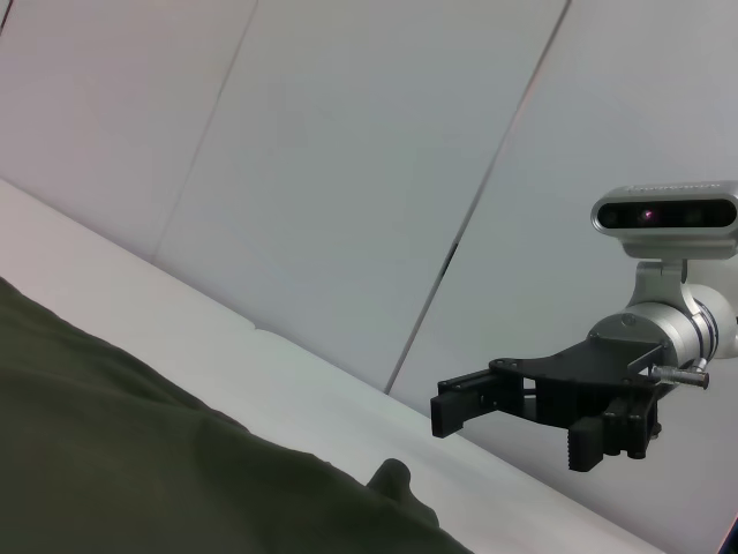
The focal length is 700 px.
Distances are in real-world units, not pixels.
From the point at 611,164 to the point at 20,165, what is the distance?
0.836 meters

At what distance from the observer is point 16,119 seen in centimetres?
106.1

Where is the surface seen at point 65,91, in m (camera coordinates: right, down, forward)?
(-0.432, -0.278, 1.036)

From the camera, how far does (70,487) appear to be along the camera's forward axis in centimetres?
38.1

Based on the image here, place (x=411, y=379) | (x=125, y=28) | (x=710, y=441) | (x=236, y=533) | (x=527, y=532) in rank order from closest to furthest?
1. (x=236, y=533)
2. (x=527, y=532)
3. (x=710, y=441)
4. (x=411, y=379)
5. (x=125, y=28)

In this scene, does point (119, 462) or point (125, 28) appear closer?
point (119, 462)

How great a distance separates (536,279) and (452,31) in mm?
318

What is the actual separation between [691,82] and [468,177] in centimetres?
25.6

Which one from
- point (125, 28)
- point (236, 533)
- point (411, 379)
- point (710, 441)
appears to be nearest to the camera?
point (236, 533)

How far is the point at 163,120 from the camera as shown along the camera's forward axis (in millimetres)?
987

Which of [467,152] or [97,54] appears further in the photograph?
[97,54]

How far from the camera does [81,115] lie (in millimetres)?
1028

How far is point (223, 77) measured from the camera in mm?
958

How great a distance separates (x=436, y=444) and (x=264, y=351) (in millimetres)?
221

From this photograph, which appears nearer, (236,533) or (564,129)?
(236,533)

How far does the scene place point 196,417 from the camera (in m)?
0.500

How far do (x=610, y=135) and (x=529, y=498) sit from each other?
15.91 inches

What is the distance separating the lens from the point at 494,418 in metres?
0.830

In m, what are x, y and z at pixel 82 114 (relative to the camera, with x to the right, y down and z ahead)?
(-0.404, -0.242, 1.027)

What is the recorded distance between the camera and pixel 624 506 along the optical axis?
78.0cm

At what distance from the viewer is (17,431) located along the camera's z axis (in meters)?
0.412

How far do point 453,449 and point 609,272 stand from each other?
0.263 metres

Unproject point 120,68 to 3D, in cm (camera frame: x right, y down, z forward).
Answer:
(-34.2, -30.4, 100.8)
